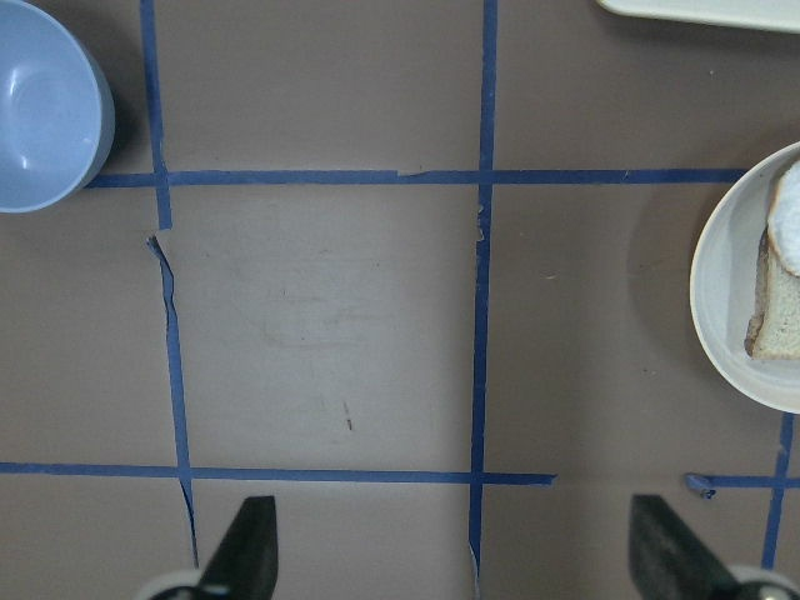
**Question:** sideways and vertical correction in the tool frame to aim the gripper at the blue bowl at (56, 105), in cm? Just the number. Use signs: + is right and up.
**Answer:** [-26.4, 16.9]

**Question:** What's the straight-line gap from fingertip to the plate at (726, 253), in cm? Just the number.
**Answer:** 35.2

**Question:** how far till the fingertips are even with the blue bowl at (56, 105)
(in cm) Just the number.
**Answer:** 27.4

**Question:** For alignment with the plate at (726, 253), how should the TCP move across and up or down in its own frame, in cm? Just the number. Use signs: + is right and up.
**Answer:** [21.9, 6.3]

